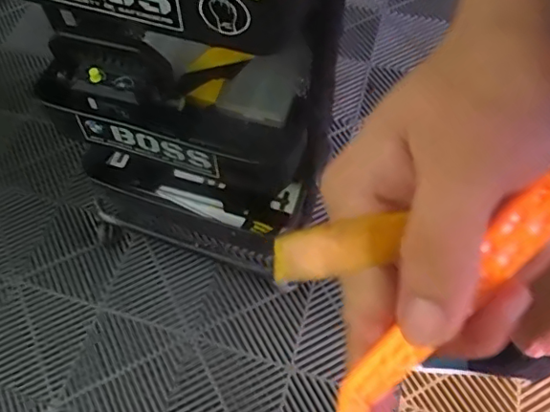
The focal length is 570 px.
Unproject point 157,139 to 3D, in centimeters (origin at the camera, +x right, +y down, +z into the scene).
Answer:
(-16.8, -9.5, 78.9)

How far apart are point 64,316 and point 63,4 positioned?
0.733 meters

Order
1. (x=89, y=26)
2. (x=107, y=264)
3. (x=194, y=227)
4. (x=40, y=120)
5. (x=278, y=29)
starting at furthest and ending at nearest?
(x=40, y=120) → (x=107, y=264) → (x=194, y=227) → (x=89, y=26) → (x=278, y=29)

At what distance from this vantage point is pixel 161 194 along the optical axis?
1.088 meters

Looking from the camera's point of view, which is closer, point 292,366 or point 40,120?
point 292,366

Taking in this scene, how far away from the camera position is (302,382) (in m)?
1.084

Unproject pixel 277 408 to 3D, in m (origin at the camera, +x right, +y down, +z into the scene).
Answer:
(0.002, 0.364, 1.057)

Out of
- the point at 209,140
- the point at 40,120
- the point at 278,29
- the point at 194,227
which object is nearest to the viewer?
the point at 278,29

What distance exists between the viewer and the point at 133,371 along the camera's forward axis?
107.0cm

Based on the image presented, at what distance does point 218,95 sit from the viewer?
85.2 centimetres

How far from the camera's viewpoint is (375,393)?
19.1 centimetres

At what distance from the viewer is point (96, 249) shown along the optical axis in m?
1.198

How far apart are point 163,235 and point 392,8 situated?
88.7cm

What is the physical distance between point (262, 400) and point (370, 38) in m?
0.946

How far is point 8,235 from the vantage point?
1193 mm

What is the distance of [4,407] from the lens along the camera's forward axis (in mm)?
1039

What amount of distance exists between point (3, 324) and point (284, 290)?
0.570 meters

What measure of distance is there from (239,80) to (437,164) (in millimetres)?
714

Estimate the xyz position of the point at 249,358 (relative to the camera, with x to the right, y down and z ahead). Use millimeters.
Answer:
(-51, 289, 1100)

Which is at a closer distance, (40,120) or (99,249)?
(99,249)

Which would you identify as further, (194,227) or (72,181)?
(72,181)

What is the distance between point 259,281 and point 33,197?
0.547 meters

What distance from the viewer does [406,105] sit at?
193 millimetres
